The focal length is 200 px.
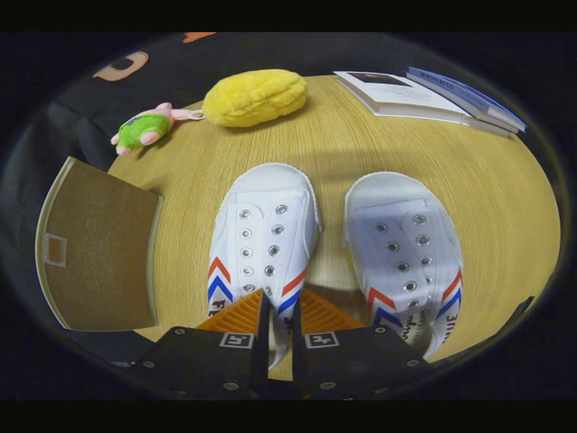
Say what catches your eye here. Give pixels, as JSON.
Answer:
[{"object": "brown storage box", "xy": [98, 246]}]

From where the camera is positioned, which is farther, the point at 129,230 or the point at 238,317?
the point at 129,230

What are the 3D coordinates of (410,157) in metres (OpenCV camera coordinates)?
(0.137, -0.076, 0.180)

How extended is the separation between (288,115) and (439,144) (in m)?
0.209

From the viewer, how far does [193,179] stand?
25.3 cm

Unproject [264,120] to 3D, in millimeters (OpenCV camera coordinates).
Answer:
(-32, -151, 238)

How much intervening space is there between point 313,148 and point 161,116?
32.7 centimetres

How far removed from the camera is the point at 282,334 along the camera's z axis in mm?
115

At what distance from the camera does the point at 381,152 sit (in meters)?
0.192

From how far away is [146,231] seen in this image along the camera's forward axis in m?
0.211

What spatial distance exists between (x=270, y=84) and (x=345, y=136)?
0.120m

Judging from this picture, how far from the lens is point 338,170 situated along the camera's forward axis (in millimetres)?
198

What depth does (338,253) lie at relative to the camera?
167mm

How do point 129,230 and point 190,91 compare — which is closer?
point 129,230

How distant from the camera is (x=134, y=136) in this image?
10.52 inches

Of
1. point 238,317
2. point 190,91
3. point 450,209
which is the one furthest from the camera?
point 190,91

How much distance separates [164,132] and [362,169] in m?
0.381

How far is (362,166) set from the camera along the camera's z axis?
0.192 metres
